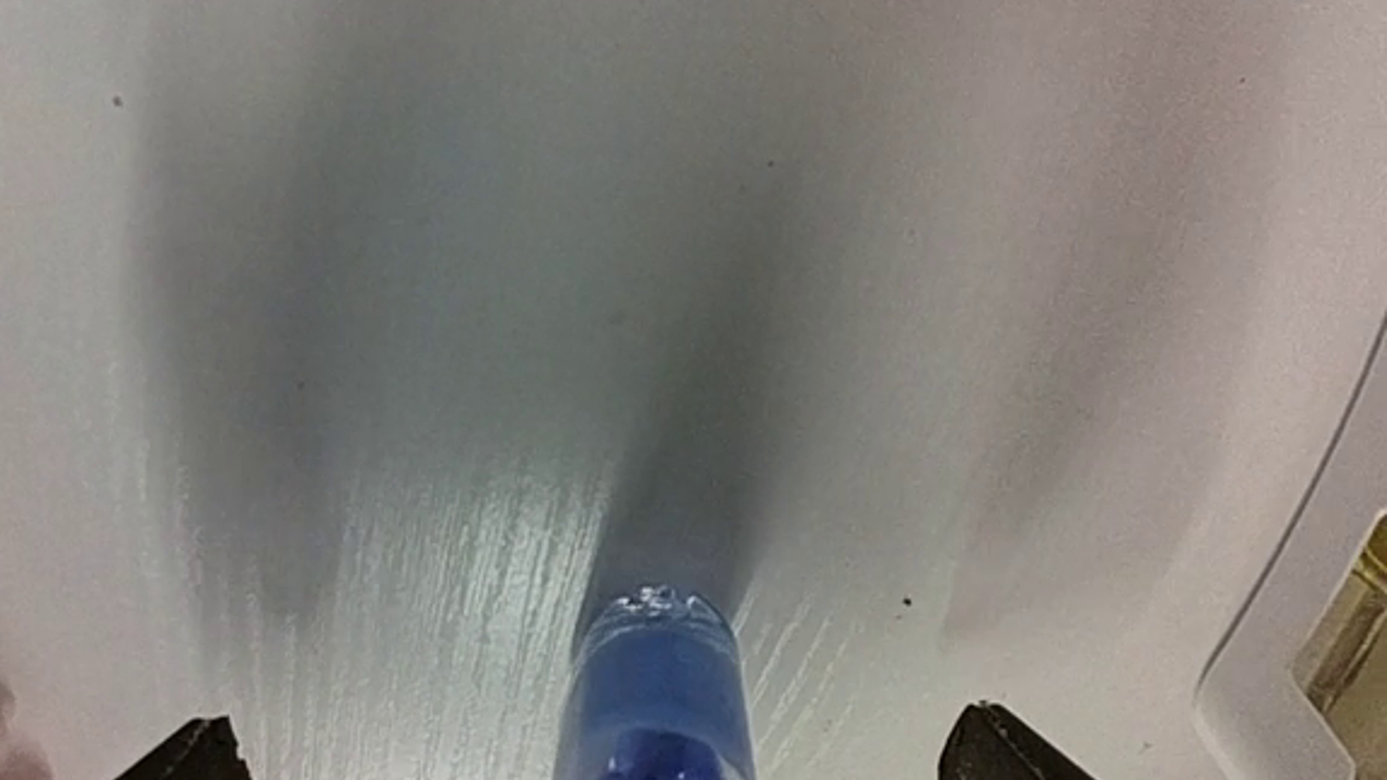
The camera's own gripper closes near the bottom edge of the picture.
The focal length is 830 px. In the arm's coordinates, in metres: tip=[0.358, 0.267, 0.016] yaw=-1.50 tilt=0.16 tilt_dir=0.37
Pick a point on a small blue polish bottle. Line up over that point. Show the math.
Small blue polish bottle: pixel (658, 776)
Going straight down, the gripper lands at: (596, 683)
Error right in the image ≈ 0.007 m
Error up in the image ≈ 0.020 m (measured in the arm's xy plane; from this camera angle, the point appears below the landing spot)
Image right, in the arm's axes = (cos(yaw), sin(yaw)) = (cos(-1.50), sin(-1.50)) = (0.071, -0.997)
Image up, in the arm's axes = (-sin(yaw), cos(yaw)) = (0.997, 0.071)
Move = error right * image right + error up * image up = 0.007 * (0.071, -0.997) + 0.020 * (0.997, 0.071) = (0.020, -0.006) m
Target = tip + move = (0.358, 0.267) + (0.020, -0.006) = (0.378, 0.261) m
Length of the move = sqrt(0.020^2 + (-0.006)^2) = 0.021 m
Already lined up (within 0.02 m)? 0.021 >= 0.02, so no
